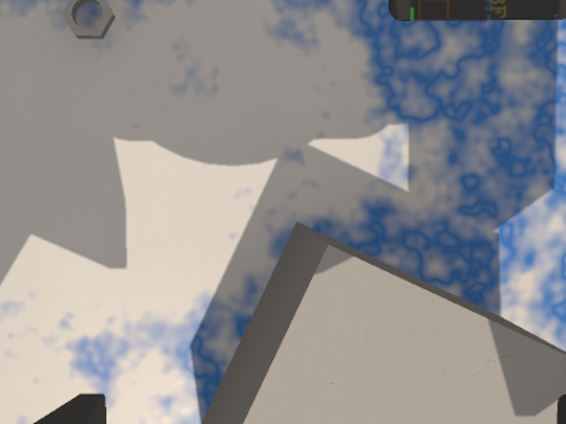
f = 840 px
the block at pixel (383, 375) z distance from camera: 14.3 cm.
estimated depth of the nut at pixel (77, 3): 18.2 cm.
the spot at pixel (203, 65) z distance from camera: 18.8 cm.
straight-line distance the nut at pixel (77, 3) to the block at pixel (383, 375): 10.3 cm.
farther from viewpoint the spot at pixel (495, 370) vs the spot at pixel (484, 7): The spot at pixel (484, 7).
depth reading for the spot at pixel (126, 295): 19.0 cm.
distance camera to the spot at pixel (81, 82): 18.6 cm.
